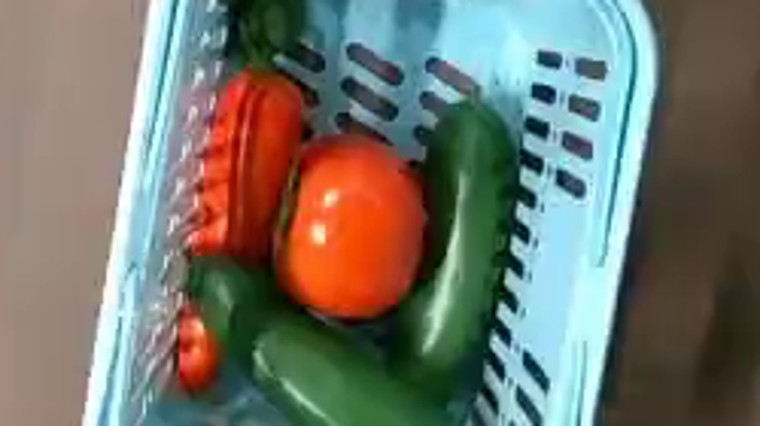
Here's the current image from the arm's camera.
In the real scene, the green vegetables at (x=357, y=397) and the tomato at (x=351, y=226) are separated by 8 cm, point to point.
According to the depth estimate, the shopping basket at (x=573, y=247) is 49 cm from the camera.
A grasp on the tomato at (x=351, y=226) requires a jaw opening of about 6 cm.
